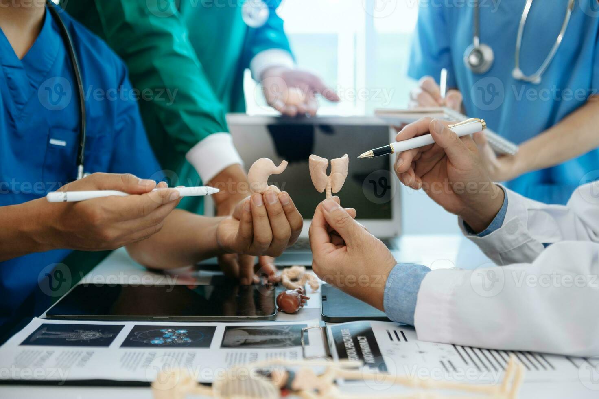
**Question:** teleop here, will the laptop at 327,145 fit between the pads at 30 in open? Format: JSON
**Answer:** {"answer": true}

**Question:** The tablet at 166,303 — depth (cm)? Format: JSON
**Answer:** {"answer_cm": 67.3}

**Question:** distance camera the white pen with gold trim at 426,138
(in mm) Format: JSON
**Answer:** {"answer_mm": 672}

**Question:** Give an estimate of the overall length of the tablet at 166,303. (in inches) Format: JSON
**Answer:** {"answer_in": 9.7}

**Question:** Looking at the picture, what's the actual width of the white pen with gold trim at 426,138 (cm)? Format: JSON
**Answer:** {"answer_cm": 1.1}

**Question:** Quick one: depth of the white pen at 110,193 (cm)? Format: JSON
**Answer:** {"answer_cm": 59.9}

